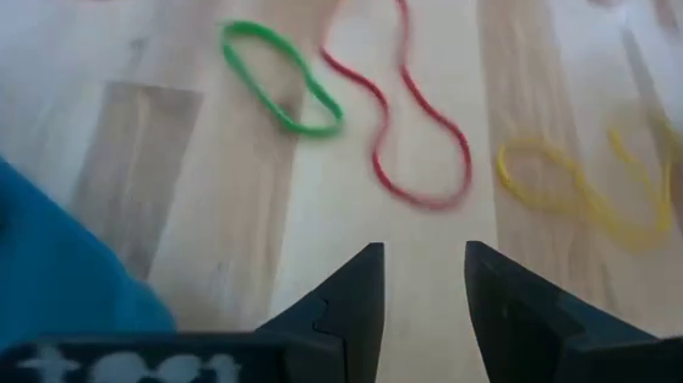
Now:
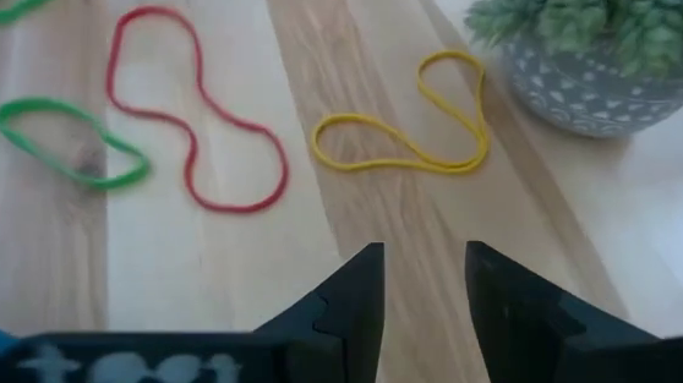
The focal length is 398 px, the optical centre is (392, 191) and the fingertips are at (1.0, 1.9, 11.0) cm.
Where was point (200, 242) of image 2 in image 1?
[374, 218]
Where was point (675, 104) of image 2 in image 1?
out of view
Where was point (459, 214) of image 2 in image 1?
[625, 281]
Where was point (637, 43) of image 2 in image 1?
out of view
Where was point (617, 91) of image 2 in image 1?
out of view
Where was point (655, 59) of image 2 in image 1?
out of view
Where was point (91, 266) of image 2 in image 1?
[272, 204]
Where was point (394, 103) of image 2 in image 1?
[581, 141]
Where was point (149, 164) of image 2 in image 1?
[342, 124]
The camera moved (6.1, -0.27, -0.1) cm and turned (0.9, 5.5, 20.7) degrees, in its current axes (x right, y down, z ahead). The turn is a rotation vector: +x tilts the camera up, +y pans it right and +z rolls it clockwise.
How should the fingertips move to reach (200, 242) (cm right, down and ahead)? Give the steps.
In image 1: (374, 218)
Lens distortion: small
With the camera's turn undone = (374, 218) rotated by (-0.9, -5.5, -20.7) degrees = (348, 236)
Disparity in x = 348 − 200 = 148 px
Pixels from centre = 348 − 392 = -44 px
Depth = (focal length × move right − pixels from centre × move ahead) / disparity = (398 × 6.1 − (-44) × (-0.1)) / 148 = (2427.8 − 4.4) / 148 = 2423.4 / 148 = 16.4 cm
Right of the camera = (x − centre x) × depth / focal length = (200 − 392) × 16.4 / 398 = -7.9 cm
Down from the camera = (y − centre y) × depth / focal length = (242 − 191) × 16.4 / 398 = 2.1 cm
Offset = (right, down, depth) − fingertips = (-7.9, 2.1, 16.4) − (1.0, 1.9, 11.0) = (-8.9, 0.2, 5.4) cm
Between the fingers? no
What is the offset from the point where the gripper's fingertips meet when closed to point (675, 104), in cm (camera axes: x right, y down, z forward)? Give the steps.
In image 1: out of view, so can't triangulate
Depth by eye ≈ 16.5 cm
Right of the camera ≈ 11.9 cm
Down from the camera ≈ -3.6 cm
Offset = (right, down, depth) − fingertips = (11.9, -3.6, 16.5) − (1.0, 1.9, 11.0) = (10.9, -5.5, 5.5) cm
Between the fingers? no
